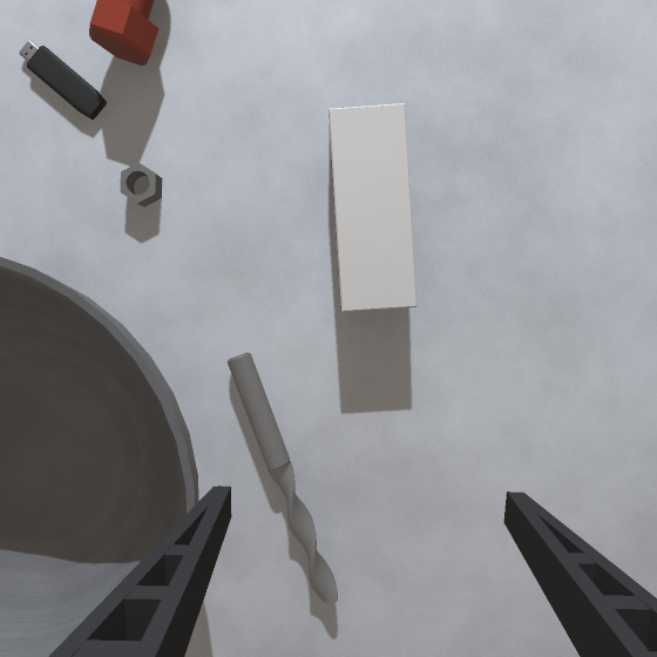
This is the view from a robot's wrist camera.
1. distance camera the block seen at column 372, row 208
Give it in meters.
0.204 m
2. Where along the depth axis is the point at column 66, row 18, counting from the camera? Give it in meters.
0.226 m
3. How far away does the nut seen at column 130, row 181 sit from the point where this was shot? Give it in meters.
0.224 m
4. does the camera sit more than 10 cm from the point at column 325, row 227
yep
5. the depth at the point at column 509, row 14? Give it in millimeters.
223 mm
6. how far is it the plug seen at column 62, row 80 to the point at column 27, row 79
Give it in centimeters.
2.1 cm
